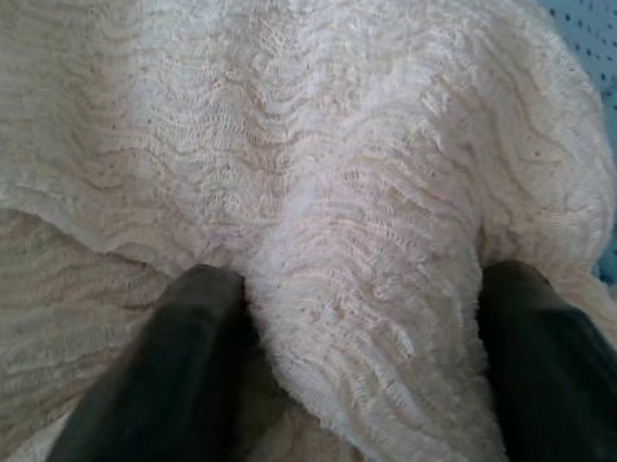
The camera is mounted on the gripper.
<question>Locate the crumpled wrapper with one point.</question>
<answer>I can't spot any crumpled wrapper.</answer>
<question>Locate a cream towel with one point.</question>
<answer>(286, 143)</answer>
